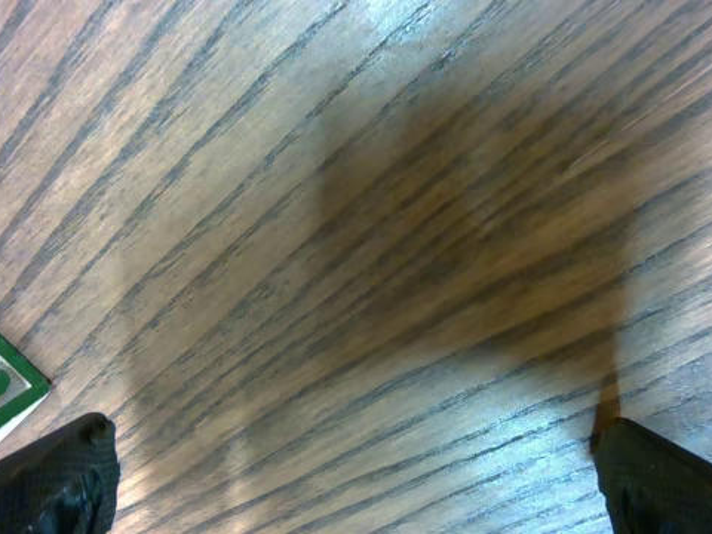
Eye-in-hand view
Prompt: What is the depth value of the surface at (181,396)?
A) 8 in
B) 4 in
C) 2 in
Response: B

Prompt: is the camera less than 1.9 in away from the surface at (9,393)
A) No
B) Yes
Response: A

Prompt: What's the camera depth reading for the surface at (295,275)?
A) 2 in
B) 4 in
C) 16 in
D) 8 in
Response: B

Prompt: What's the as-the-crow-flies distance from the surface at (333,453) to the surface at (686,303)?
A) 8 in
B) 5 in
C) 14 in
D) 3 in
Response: D

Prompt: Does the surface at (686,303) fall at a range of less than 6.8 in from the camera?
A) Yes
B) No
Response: A

